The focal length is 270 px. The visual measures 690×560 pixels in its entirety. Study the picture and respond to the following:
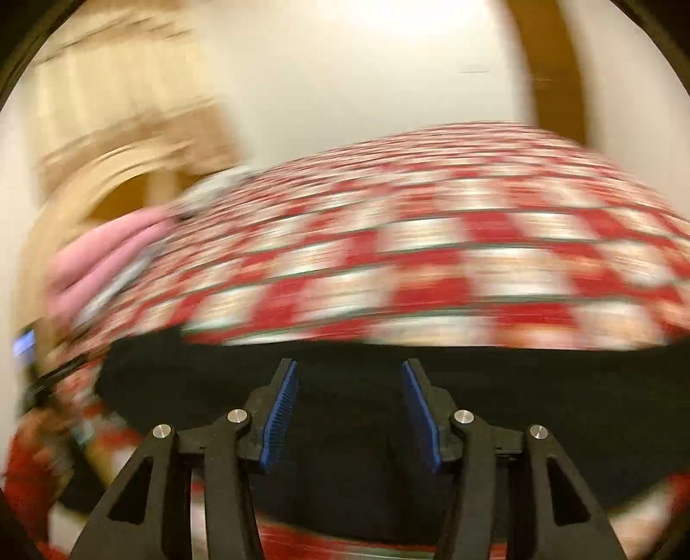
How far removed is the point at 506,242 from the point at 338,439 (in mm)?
278

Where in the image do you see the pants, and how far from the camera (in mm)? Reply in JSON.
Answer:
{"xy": [345, 414], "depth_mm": 179}

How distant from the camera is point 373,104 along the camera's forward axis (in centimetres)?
174.6

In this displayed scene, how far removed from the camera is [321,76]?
1.610 meters

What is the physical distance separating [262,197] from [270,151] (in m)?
1.611

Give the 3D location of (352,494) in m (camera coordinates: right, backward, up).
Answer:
(0.003, -0.132, -0.123)

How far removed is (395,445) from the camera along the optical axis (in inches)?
5.88

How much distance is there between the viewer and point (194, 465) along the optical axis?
60mm

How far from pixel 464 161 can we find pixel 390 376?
58.5cm

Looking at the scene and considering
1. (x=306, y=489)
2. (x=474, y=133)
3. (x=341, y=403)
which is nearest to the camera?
(x=306, y=489)

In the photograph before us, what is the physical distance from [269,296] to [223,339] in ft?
0.273

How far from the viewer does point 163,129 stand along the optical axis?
108.1 centimetres

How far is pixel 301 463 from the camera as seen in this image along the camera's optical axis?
15.6cm

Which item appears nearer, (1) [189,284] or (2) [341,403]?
(2) [341,403]

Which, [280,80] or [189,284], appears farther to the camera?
[280,80]

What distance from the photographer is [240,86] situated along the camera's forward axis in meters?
1.643

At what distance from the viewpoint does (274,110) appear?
1804mm

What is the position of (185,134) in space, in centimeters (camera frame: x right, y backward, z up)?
(-104.0, -122.9, 104.4)
